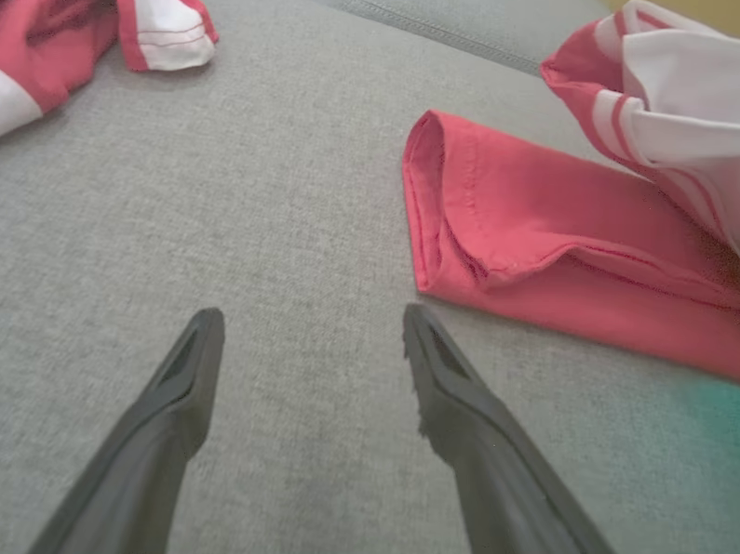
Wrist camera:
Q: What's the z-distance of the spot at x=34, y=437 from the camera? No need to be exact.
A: about 11 cm
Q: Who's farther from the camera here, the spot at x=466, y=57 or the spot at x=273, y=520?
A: the spot at x=466, y=57
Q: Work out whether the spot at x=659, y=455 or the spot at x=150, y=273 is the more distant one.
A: the spot at x=659, y=455
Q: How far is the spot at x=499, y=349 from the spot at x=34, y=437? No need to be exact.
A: about 16 cm
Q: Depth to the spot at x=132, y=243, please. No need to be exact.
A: about 15 cm
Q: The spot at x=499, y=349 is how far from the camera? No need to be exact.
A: about 18 cm
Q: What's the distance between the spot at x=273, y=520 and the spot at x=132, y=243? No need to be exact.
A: about 10 cm
